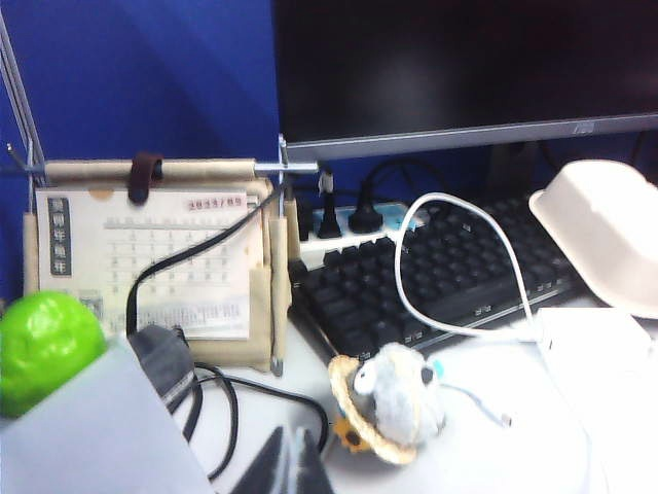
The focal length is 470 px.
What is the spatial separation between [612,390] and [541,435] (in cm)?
7.8

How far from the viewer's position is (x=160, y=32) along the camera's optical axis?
0.469 metres

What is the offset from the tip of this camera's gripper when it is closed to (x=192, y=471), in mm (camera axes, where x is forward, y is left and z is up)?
(130, 60, -69)

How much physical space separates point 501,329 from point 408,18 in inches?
10.71

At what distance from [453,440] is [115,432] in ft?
0.659

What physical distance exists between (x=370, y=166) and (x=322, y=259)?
6.26 inches

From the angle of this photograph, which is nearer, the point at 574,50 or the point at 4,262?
the point at 4,262

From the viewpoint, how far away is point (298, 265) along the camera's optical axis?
425 mm

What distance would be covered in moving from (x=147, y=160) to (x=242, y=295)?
0.121 m

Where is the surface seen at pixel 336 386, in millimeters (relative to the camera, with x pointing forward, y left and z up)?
(273, 1, -81)

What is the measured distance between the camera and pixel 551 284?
0.415 m

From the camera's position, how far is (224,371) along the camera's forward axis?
36.0cm

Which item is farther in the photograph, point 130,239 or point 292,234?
point 292,234

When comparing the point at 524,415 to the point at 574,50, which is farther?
the point at 574,50

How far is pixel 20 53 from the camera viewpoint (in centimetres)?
44.2

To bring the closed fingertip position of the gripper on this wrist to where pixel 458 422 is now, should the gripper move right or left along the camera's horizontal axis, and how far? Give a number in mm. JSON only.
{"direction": "right", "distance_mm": 90}

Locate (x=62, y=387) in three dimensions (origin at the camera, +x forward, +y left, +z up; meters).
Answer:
(0.275, 0.162, -0.082)

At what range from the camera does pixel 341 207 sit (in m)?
0.565

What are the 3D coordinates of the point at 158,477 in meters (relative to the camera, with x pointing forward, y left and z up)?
(0.223, 0.085, -0.109)

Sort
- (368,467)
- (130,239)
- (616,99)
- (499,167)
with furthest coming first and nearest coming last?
1. (499,167)
2. (616,99)
3. (130,239)
4. (368,467)

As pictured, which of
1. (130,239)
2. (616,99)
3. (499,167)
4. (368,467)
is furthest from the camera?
(499,167)

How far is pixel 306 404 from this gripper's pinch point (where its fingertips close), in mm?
247

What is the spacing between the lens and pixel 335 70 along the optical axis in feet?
1.277

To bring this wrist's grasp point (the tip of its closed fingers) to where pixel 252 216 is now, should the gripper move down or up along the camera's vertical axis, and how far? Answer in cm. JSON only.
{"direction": "up", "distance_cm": 6.1}

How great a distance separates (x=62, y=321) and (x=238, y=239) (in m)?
0.124

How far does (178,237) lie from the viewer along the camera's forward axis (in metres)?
0.349

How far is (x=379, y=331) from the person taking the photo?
35.1cm
